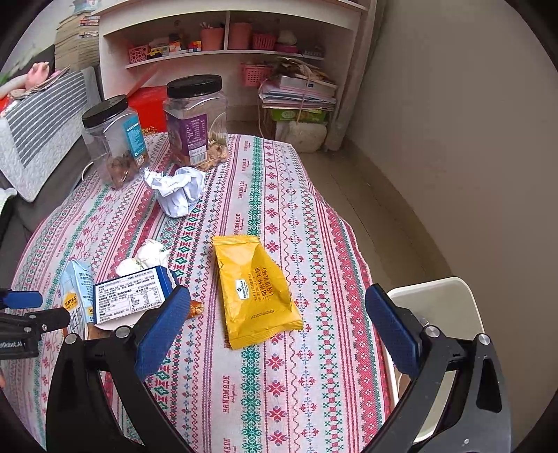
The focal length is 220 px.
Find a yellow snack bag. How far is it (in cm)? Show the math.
Pixel: (255, 285)
Endpoints: (221, 294), (284, 276)
Apparent size = √((284 − 221)² + (294 − 276)²) = 66 px
Real size ≈ 7.1 cm
Distance from the camera = focal length × real size / apparent size = 220 × 7.1 / 66 = 23.7 cm
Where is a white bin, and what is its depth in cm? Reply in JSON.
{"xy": [450, 303], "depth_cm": 28.7}
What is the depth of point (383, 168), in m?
0.789
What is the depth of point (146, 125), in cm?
70.7
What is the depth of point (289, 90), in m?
0.747
